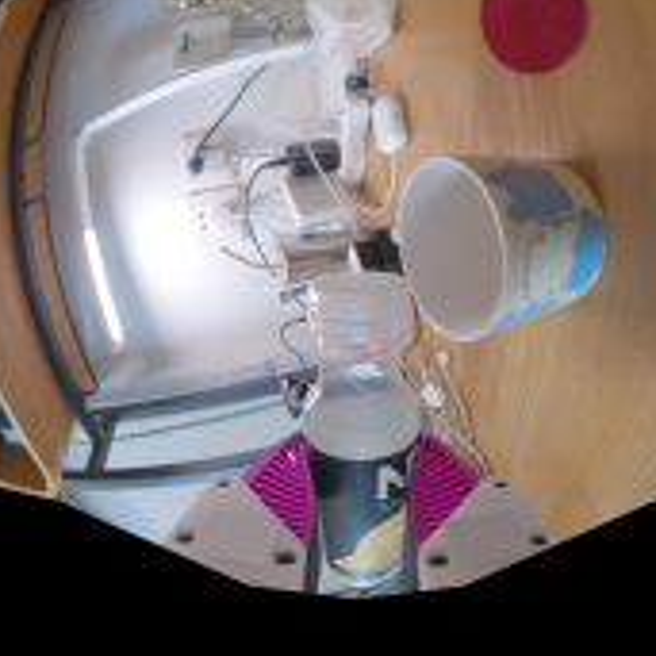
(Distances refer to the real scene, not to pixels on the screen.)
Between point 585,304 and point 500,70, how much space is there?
8.9cm

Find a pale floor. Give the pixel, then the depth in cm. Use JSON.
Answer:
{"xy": [140, 174], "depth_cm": 23.3}

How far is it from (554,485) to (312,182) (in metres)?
0.23

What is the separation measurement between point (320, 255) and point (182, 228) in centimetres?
13.9

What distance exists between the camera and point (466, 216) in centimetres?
9.2

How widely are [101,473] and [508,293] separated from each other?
12.19 inches

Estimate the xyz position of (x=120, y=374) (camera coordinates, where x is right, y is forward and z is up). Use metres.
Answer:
(-0.223, 0.307, -0.055)

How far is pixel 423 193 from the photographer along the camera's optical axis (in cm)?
8.6

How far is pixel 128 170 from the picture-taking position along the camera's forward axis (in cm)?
22.9

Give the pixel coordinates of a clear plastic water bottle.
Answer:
[358,404]

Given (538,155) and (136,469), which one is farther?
(136,469)

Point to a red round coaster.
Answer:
(535,21)

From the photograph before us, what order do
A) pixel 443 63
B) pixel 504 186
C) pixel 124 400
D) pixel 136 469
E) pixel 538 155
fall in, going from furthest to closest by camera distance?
1. pixel 124 400
2. pixel 136 469
3. pixel 443 63
4. pixel 538 155
5. pixel 504 186

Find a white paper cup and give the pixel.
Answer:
(504, 239)

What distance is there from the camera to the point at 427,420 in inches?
8.24

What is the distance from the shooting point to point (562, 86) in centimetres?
6.1

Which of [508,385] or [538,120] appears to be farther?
[508,385]

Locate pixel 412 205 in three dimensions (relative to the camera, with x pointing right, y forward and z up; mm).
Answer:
(24, 89, 35)

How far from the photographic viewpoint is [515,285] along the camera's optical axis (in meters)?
0.06

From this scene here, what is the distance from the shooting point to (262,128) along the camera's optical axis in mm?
243

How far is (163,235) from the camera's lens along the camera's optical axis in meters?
0.26
